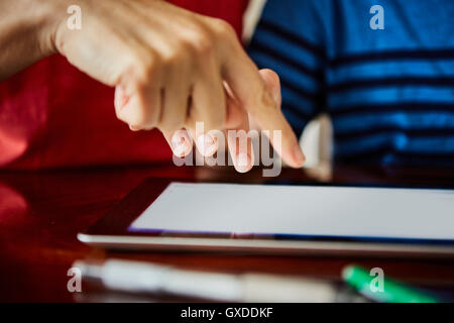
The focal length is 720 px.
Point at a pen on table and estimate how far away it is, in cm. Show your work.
Location: (210, 284)
Edge pixels: (73, 265), (365, 300)
Span in the image = √((365 - 73)² + (300 - 265)²) = 294 px
Actual span ≈ 13.0 cm
Depth = focal length × actual span / span in the image = 720 × 13.0 / 294 = 31.8 cm
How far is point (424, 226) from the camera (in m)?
0.367
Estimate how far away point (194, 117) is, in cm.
40.6
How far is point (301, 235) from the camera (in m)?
0.354
